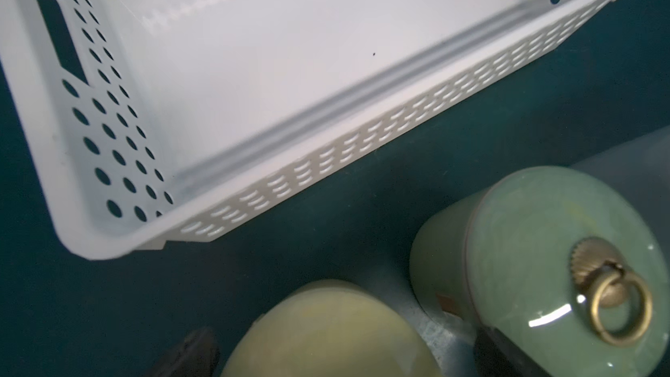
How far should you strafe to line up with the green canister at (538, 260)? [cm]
right: 6.7
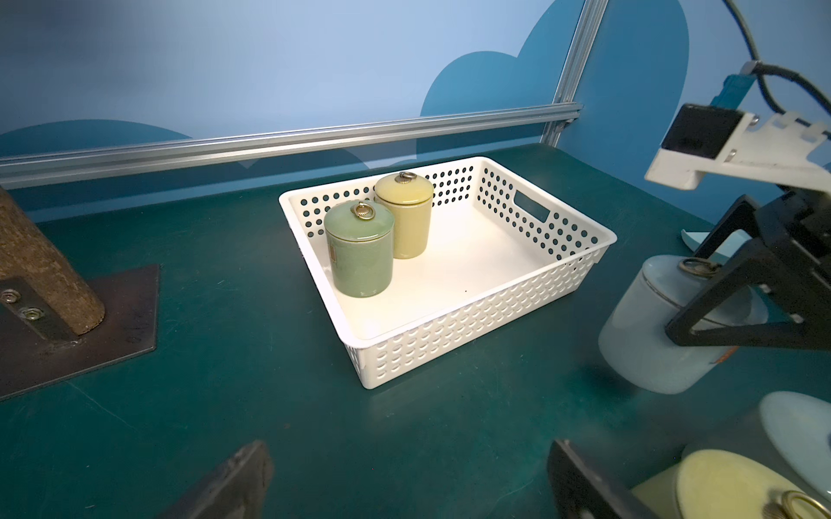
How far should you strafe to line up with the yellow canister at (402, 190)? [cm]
left: 1.0
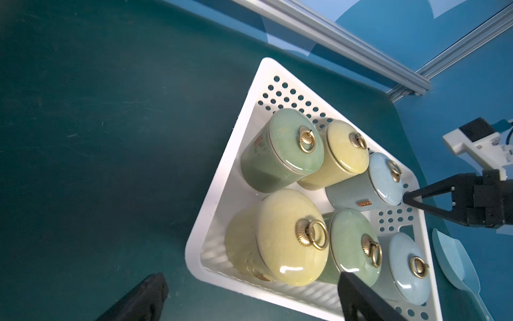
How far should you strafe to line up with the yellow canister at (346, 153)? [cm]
right: 11.4
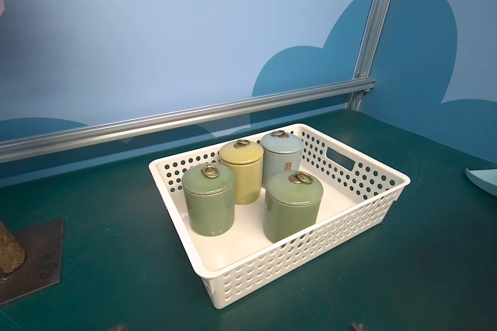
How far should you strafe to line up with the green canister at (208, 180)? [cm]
left: 4.4
